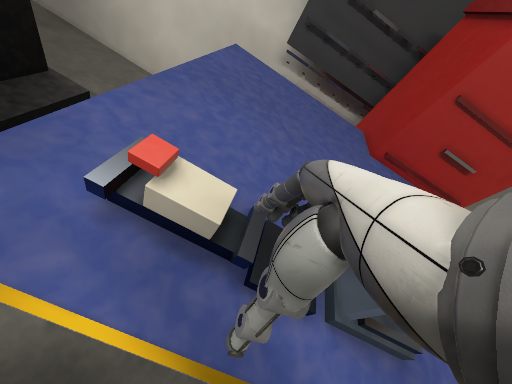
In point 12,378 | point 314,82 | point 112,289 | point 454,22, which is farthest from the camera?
point 314,82

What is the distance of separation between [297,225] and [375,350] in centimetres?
53.3

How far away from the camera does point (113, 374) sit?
2.618 feet

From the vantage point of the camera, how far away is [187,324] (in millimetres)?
307

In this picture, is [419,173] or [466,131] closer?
[466,131]

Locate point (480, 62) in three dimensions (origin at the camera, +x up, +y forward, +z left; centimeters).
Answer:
(53.1, 81.3, -92.1)

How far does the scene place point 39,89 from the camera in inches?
40.93

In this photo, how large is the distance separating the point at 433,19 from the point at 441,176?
3.231ft

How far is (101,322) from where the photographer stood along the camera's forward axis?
0.873 feet

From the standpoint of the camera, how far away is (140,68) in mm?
2075

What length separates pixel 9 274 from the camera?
9.97 inches

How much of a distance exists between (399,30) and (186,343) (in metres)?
1.894

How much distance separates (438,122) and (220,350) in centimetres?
130.3

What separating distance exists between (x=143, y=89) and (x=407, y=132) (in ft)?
3.983

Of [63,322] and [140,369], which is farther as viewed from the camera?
[140,369]

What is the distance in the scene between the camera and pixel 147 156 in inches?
11.58

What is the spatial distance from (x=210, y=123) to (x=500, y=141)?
1373 mm

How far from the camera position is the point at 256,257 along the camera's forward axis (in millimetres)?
398

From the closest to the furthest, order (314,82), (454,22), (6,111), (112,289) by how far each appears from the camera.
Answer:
(112,289) < (6,111) < (454,22) < (314,82)

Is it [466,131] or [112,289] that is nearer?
[112,289]

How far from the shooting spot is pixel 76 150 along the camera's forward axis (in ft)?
1.267

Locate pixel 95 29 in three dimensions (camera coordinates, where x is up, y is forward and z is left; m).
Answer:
(1.601, 1.952, 1.581)

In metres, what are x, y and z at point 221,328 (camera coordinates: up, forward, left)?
(-0.224, 0.325, 0.057)
